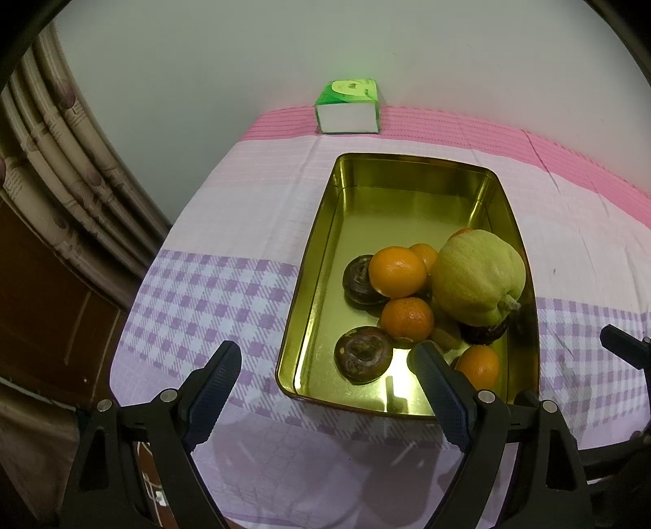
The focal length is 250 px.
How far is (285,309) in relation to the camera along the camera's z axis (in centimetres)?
21.1

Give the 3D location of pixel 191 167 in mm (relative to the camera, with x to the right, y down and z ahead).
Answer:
(-416, -332, 641)

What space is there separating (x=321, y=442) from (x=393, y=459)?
0.054 m

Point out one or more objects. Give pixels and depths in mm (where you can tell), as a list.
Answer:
- green tissue box (348, 108): 309 mm
- tabletop (252, 195): 296 mm
- gold tin (322, 261)

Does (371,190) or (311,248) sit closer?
(311,248)

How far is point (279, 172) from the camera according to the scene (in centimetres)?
31.4

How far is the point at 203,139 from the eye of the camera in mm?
542

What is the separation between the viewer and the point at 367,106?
30.2 centimetres

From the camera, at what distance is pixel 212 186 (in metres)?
0.327

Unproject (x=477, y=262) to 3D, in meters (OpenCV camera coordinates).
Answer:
(0.086, -0.007, 0.124)

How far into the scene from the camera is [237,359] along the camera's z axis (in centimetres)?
10.3

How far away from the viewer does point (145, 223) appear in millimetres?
820

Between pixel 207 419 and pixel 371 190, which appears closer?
pixel 207 419

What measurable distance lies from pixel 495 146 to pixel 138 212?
112.4 cm

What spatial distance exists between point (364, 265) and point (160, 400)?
163 mm

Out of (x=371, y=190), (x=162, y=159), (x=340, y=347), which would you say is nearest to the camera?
(x=340, y=347)

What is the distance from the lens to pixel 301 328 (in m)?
0.183

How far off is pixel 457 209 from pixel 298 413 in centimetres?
25.1
